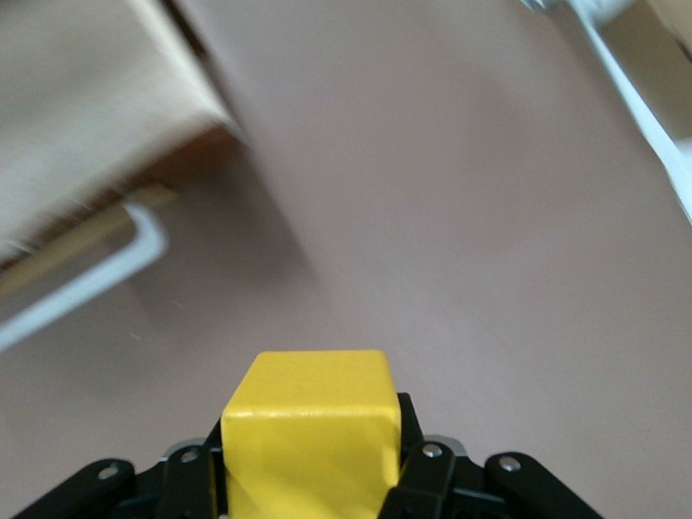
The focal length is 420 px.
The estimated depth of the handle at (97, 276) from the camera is 11.0 inches.
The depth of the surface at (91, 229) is 11.9 inches.
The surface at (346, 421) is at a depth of 4.6 inches.
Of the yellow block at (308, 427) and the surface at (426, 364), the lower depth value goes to the yellow block at (308, 427).
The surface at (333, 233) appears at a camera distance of 16.8 inches.
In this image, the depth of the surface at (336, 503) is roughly 4.7 inches.
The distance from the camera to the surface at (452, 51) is 16.8 inches.
